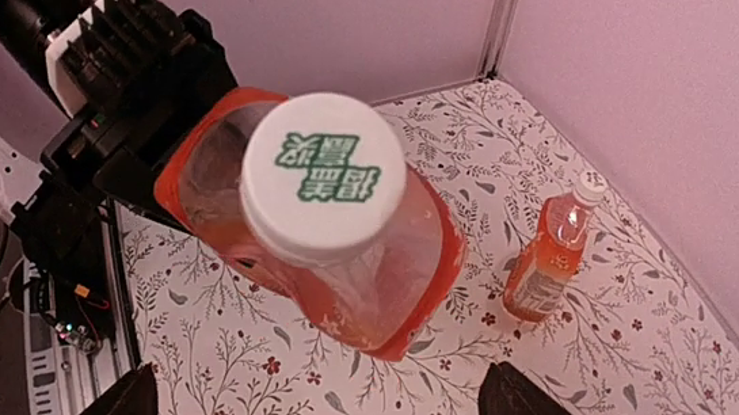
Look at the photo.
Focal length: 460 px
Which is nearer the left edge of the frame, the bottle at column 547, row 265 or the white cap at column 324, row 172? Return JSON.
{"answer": "the white cap"}
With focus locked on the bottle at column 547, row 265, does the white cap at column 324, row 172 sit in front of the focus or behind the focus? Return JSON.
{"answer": "in front of the focus"}
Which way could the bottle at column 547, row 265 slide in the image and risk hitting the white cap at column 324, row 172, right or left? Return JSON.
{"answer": "left"}
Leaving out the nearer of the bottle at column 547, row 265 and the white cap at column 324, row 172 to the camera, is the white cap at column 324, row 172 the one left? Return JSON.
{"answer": "no"}
